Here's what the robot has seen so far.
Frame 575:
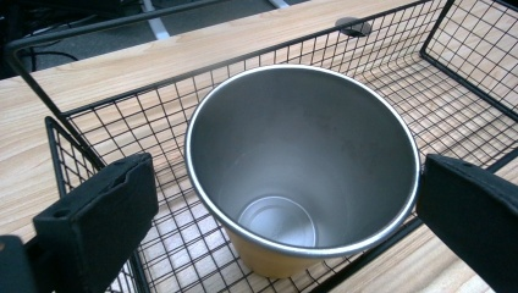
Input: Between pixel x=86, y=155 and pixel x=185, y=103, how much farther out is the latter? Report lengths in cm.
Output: It's 8.8 centimeters farther away.
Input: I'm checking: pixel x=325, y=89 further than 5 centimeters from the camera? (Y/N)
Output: Y
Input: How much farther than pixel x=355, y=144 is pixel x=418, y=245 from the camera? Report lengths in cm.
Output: 6.5 centimeters more distance.
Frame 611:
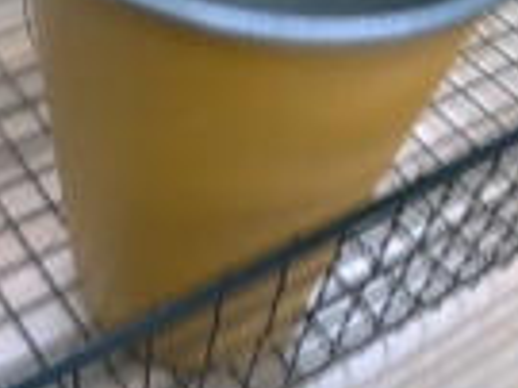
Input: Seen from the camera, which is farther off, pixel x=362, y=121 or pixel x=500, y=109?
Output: Pixel x=500, y=109 is further away.
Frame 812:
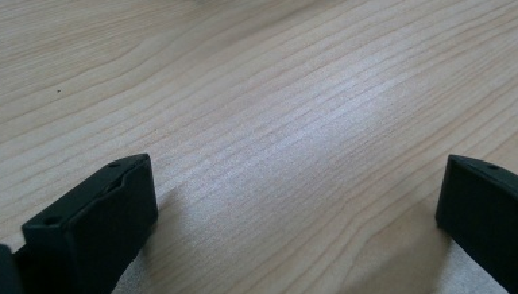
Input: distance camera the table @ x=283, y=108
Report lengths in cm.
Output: That's 11.6 centimeters.
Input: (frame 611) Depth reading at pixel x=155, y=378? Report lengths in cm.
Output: Maybe 19.7 centimeters.
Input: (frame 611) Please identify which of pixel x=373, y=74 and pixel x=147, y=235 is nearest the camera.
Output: Pixel x=373, y=74 is closest.
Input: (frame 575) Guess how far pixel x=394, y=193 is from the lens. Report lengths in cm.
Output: 9.7 centimeters.
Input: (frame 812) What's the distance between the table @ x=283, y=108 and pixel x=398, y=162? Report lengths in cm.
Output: Just about 4.7 centimeters.
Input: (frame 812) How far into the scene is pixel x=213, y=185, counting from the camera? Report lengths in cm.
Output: 10.2 centimeters.
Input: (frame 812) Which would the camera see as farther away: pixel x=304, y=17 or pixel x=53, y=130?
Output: Pixel x=304, y=17 is deeper.
